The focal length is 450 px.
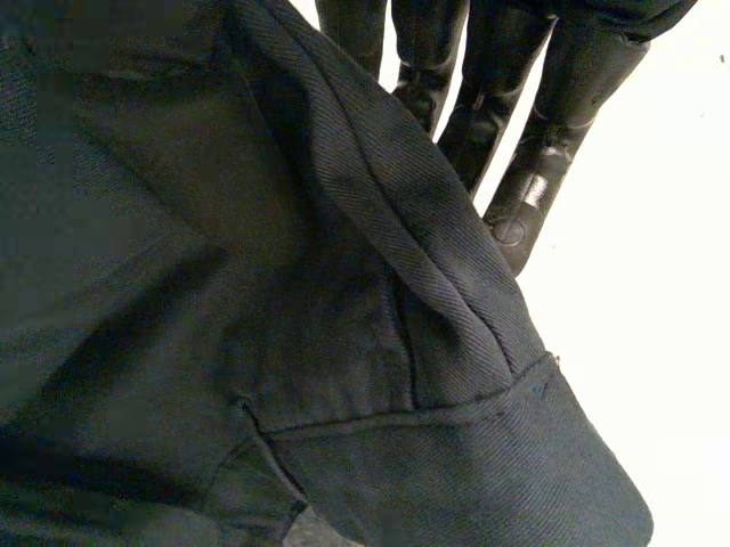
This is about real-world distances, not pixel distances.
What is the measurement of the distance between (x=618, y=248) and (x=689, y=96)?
7.28 inches

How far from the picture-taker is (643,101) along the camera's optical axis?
0.526m

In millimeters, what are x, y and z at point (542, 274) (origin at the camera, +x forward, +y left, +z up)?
(604, -244, -6)

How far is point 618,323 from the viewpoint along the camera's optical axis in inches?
21.97

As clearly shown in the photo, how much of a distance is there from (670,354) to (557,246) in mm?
182

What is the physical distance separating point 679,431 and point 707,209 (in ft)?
0.867

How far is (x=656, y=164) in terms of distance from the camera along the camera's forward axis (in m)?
0.524

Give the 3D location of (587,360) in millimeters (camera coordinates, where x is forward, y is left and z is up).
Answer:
(581, -295, -118)

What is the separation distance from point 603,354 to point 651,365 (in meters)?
0.053

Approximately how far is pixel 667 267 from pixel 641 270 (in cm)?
2.7

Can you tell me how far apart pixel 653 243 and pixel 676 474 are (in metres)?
0.281

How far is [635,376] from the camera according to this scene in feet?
1.813

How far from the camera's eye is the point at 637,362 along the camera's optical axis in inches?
21.67

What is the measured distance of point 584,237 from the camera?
1.877 ft

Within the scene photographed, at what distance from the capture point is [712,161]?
495mm

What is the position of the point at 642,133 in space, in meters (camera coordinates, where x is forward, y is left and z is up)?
(0.529, -0.335, 0.162)

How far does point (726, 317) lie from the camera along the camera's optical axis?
50.0 centimetres

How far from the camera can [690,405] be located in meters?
0.524
